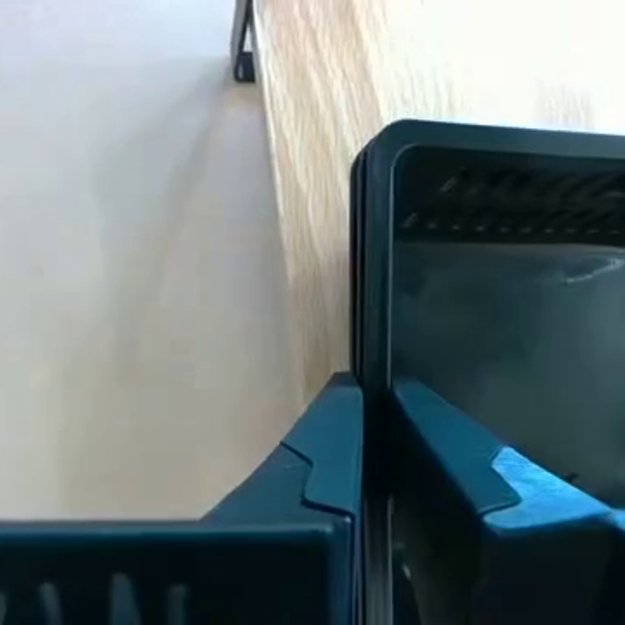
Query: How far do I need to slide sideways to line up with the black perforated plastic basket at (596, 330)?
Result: Right: 6.6 cm
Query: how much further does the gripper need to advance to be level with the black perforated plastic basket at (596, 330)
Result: About 6.0 cm
